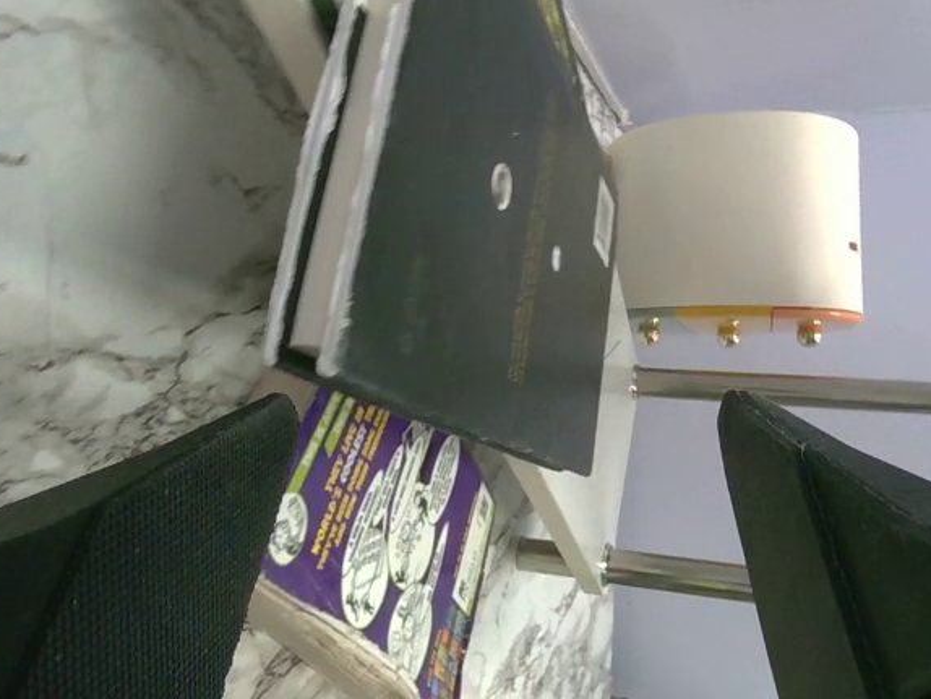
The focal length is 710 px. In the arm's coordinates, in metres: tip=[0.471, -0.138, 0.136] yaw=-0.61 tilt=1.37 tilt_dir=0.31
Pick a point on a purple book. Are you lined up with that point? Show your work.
Purple book: at (383, 521)
Spot straight below the gripper: (382, 402)
Error right in the picture ≈ 0.119 m
Error up in the picture ≈ -0.063 m
Picture right, in the arm's axes = (cos(yaw), sin(yaw)) = (cos(-0.61), sin(-0.61)) = (0.820, -0.573)
Picture up, in the arm's axes = (-sin(yaw), cos(yaw)) = (0.573, 0.820)
Move = error right * picture right + error up * picture up = 0.119 * (0.820, -0.573) + (-0.063) * (0.573, 0.820) = (0.061, -0.120) m
Target = tip + move = (0.471, -0.138) + (0.061, -0.120) = (0.532, -0.258) m
Length of the move = sqrt(0.061^2 + (-0.120)^2) = 0.135 m
Lined up (within 0.02 m)? 0.135 >= 0.02, so no
